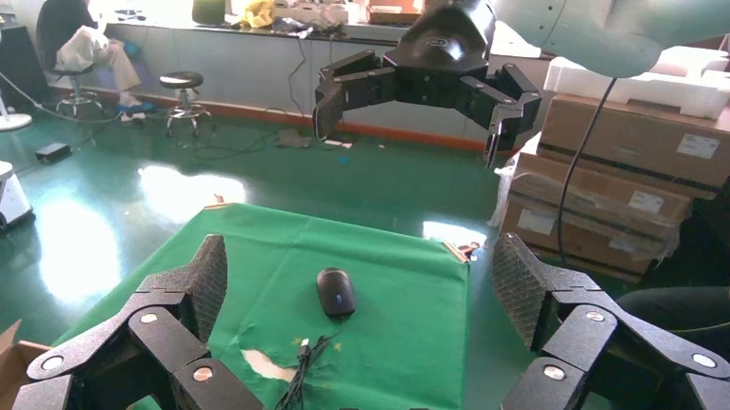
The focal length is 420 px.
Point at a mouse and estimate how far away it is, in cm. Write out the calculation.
Pixel: (336, 291)
Edge pixels: (329, 268), (343, 318)
Size in the image = sqrt((343 - 329)**2 + (318 - 268)**2) = 52 px
True size ~ 8.7 cm
Depth = focal length * true size / size in the image = 420 * 8.7 / 52 = 70.3 cm
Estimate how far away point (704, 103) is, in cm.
150.5
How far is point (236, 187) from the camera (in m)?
2.476
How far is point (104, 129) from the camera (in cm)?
310.5
